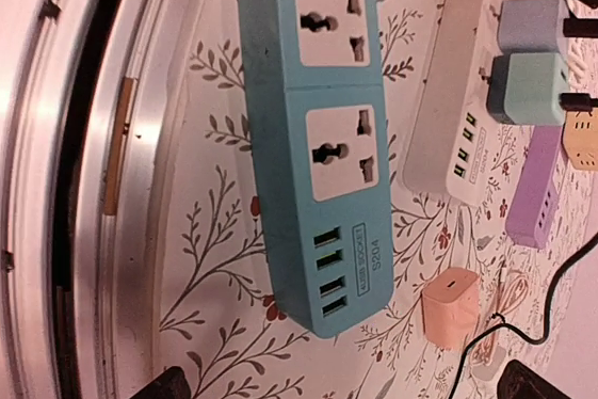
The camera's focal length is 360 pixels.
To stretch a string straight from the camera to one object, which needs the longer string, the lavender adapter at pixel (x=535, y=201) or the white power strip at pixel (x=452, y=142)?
the lavender adapter
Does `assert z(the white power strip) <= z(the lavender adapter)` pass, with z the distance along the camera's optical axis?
yes
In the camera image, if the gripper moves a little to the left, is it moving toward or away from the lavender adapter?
away from
